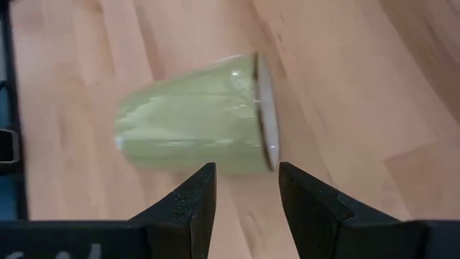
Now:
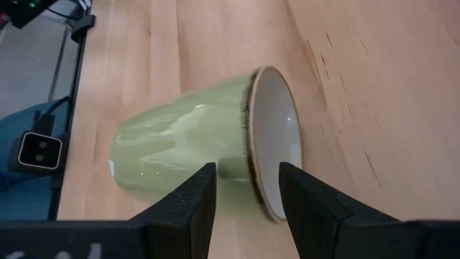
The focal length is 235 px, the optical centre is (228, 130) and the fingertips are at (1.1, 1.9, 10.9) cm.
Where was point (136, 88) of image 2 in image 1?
[97, 67]
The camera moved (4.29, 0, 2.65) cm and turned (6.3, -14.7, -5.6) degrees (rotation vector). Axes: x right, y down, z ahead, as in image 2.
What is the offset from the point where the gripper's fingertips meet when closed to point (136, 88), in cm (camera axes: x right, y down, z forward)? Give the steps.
Same point in image 1: (97, 67)
Lens distortion: small
Without the rotation = (97, 67) rotated by (-6.3, 14.7, 5.6) degrees = (174, 90)
Disparity in x = 174 − 136 = 38 px
Pixels from centre = 174 − 228 = -54 px
Depth = (focal length × move right − pixels from centre × move ahead) / disparity = (235 × 4.29 − (-54) × 2.65) / 38 = (1008.15 − (-143.1)) / 38 = 1151.25 / 38 = 30.3 cm
Right of the camera = (x − centre x) × depth / focal length = (136 − 228) × 30.3 / 235 = -11.9 cm
Down from the camera = (y − centre y) × depth / focal length = (88 − 130) × 30.3 / 235 = -5.4 cm
Offset = (right, down, depth) − fingertips = (-11.9, -5.4, 30.3) − (1.1, 1.9, 10.9) = (-13.0, -7.3, 19.4) cm
Between the fingers? no
